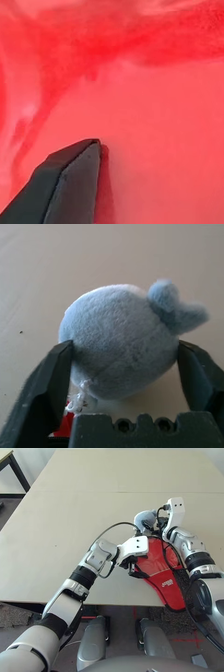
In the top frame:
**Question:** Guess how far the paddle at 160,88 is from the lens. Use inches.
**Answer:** 5.6in

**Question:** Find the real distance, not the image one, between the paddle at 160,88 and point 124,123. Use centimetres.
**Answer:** 1.6cm

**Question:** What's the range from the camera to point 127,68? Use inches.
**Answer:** 5.9in

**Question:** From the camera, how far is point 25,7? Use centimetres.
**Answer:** 17.0cm

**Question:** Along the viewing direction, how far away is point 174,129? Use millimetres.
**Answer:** 134mm

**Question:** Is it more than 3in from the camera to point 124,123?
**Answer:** yes

